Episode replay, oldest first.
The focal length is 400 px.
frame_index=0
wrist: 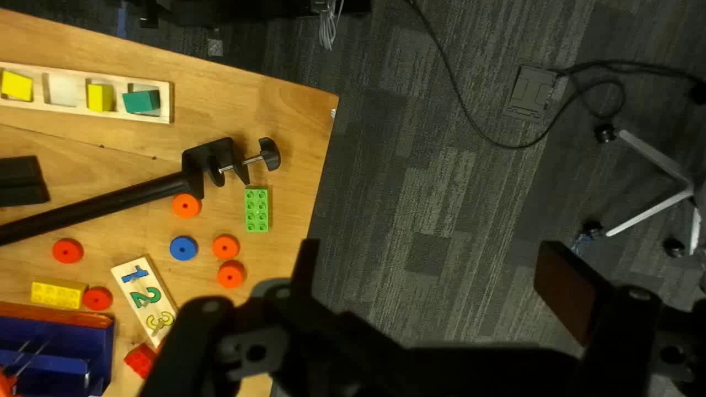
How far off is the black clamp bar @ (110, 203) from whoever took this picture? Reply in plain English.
The depth of the black clamp bar @ (110, 203) is 21.0 in.
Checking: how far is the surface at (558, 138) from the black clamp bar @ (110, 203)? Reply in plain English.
Straight-line distance, the surface at (558, 138) to the black clamp bar @ (110, 203): 57.0 in.
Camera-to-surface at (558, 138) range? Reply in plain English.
The scene depth at the surface at (558, 138) is 58.5 in.
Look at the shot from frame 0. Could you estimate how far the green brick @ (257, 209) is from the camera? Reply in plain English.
The depth of the green brick @ (257, 209) is 22.5 in.
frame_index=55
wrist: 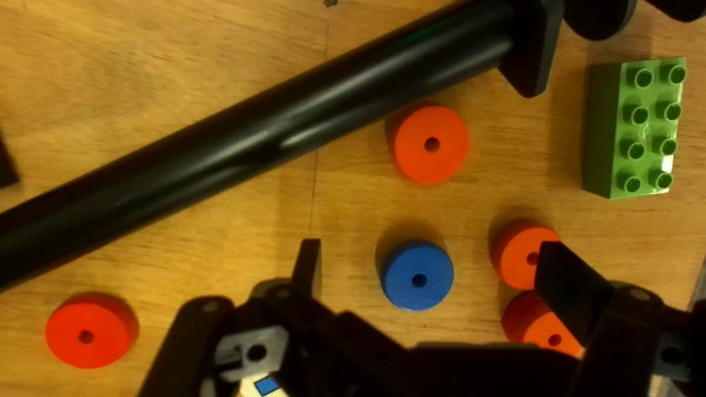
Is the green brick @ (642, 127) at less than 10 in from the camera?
yes
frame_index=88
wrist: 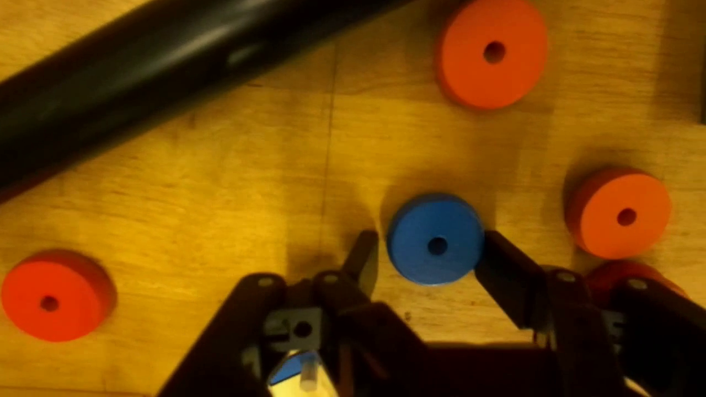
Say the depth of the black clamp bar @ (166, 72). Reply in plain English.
The distance from the camera to the black clamp bar @ (166, 72) is 3.9 in.
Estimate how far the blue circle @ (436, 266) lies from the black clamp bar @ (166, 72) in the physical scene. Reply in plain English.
distance from the black clamp bar @ (166, 72) to the blue circle @ (436, 266) is roughly 4.4 in
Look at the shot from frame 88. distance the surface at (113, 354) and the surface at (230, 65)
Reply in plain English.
In the real scene, the surface at (113, 354) and the surface at (230, 65) are separated by 5.6 in, point to point.
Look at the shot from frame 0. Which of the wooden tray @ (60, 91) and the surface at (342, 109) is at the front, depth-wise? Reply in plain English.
When the wooden tray @ (60, 91) and the surface at (342, 109) are compared by distance to the camera, the closer is the wooden tray @ (60, 91).
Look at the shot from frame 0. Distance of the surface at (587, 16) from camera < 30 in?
no
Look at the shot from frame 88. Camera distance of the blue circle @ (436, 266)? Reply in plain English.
The camera sees the blue circle @ (436, 266) at a depth of 6.1 in.
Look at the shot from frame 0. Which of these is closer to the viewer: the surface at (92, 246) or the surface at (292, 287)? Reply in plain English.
Comparing the surface at (92, 246) and the surface at (292, 287), the smaller distance from the camera belongs to the surface at (292, 287).
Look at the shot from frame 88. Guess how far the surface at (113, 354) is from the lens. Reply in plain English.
The z-distance from the camera to the surface at (113, 354) is 6.8 in.
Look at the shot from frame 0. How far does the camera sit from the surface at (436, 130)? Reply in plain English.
The depth of the surface at (436, 130) is 56.6 in.
